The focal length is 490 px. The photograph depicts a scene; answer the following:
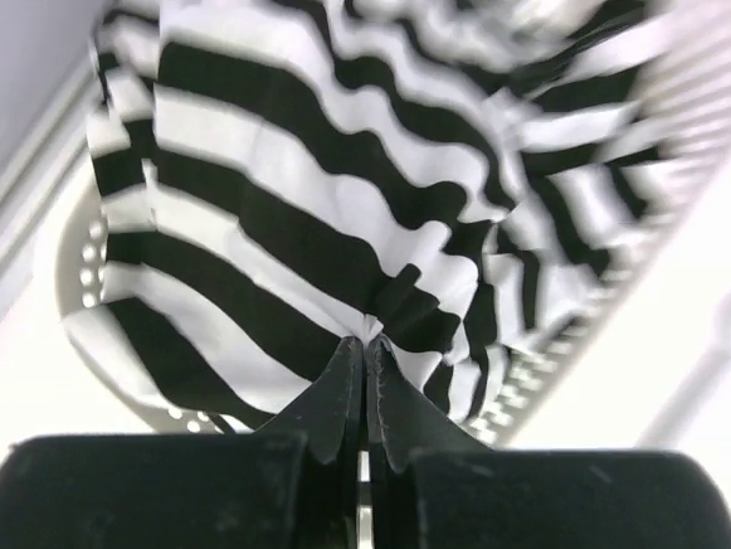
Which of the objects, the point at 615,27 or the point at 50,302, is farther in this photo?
the point at 615,27

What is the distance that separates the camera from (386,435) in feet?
0.246

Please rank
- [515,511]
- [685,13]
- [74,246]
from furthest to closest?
[685,13]
[74,246]
[515,511]

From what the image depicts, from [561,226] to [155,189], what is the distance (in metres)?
0.192

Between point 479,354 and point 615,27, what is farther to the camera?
point 615,27

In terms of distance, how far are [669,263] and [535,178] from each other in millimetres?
153

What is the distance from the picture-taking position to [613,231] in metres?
0.250

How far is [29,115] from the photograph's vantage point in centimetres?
31.3

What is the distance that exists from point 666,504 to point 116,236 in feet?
0.762

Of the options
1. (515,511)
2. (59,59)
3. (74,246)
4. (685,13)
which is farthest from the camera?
(59,59)

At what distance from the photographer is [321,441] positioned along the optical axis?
0.238 ft

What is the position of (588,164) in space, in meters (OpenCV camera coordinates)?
(0.113, -0.056, 0.249)

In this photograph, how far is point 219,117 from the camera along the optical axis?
20.8 centimetres

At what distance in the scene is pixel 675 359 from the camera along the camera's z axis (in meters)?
0.331

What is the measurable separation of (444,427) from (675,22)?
0.916ft

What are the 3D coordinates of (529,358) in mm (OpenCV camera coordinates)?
(84, 43, 251)

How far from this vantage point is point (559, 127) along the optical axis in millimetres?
244

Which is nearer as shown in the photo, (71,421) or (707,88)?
(707,88)

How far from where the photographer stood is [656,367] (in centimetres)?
33.0

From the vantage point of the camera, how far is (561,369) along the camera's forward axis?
0.245m

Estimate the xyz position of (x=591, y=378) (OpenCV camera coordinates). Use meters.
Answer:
(0.153, 0.070, 0.329)

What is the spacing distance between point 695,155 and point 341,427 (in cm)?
26.5

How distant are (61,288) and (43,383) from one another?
0.123 metres
